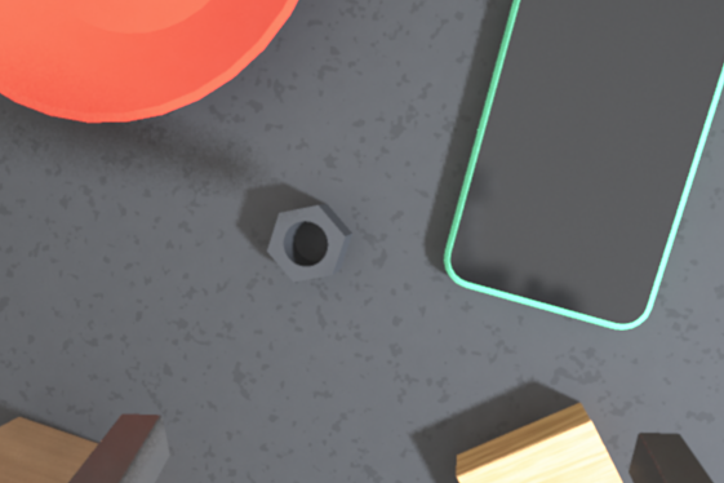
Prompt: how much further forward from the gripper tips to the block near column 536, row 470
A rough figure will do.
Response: 6 cm

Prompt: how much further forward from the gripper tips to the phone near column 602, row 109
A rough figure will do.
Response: 11 cm

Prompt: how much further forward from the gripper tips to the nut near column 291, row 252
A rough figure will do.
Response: 10 cm

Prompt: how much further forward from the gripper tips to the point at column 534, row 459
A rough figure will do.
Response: 6 cm

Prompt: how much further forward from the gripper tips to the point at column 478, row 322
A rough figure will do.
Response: 9 cm

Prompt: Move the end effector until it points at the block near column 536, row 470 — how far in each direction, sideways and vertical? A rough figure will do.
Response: right: 5 cm, down: 7 cm

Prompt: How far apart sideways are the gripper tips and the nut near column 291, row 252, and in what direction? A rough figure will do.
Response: left: 4 cm

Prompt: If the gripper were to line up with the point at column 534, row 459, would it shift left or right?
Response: right

